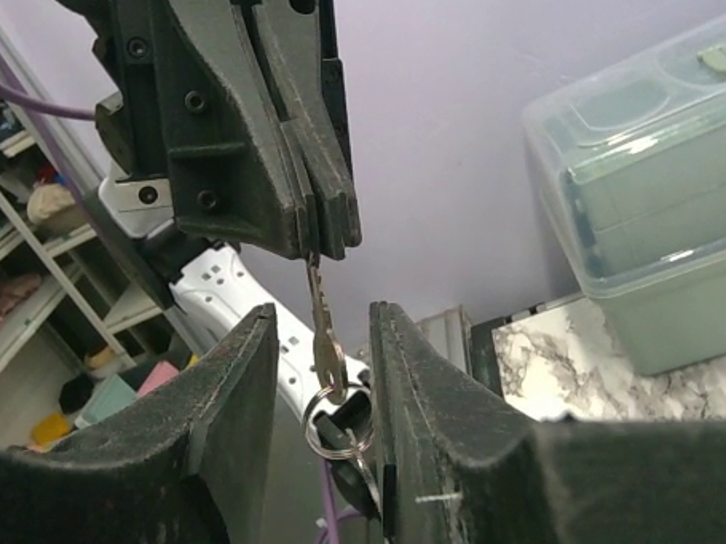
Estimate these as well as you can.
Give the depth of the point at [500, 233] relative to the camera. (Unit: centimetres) 71.1 centimetres
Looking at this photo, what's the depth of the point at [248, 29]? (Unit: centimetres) 16.6 centimetres
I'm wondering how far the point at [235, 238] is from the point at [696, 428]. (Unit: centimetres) 14.1 centimetres
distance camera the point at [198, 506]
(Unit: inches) 3.2 inches
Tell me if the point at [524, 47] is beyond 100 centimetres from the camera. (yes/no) no
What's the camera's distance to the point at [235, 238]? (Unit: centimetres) 16.4 centimetres
